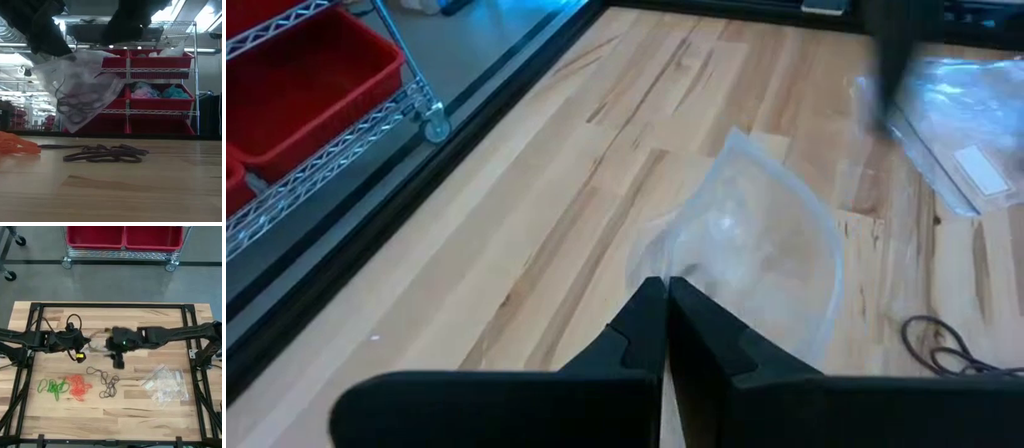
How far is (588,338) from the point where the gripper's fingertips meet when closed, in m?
0.201

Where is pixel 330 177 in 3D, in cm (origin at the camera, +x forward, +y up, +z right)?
(133.3, 16.8, -99.2)

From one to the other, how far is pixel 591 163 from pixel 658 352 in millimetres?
360

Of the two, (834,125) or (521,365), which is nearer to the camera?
(521,365)

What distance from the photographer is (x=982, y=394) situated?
34 mm

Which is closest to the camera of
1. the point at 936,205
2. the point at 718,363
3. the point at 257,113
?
the point at 718,363

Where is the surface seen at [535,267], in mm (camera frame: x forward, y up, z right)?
(341, -33, -78)

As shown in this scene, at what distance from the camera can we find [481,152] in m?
0.439

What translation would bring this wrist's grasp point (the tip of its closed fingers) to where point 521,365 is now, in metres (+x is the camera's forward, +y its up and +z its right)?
(0.180, -0.080, -0.088)

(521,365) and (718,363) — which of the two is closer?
(718,363)

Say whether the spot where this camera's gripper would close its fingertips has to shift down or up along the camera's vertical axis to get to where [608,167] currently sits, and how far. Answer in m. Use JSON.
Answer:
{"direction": "up", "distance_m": 0.080}

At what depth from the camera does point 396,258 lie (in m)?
0.361

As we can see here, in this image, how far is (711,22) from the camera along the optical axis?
1.845 feet

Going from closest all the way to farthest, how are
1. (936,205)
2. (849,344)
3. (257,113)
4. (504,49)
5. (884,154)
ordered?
(849,344), (936,205), (884,154), (257,113), (504,49)

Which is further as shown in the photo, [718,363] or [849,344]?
[849,344]

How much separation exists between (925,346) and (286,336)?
18.62 inches

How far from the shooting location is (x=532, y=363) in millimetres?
289

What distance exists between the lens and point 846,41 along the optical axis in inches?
19.74

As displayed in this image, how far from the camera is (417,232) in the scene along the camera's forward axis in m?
0.378

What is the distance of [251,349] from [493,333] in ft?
0.598

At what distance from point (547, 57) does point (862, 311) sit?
46.3cm

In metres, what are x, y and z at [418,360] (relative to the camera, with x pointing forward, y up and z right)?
(0.299, -0.099, -0.157)

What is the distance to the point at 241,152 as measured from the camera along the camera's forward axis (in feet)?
3.755

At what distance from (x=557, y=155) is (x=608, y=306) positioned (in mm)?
186

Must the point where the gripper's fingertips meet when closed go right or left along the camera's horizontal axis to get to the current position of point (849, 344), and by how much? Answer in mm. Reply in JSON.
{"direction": "right", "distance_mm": 141}

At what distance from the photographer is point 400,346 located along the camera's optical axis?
0.307 m

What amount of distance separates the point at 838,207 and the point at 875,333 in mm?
115
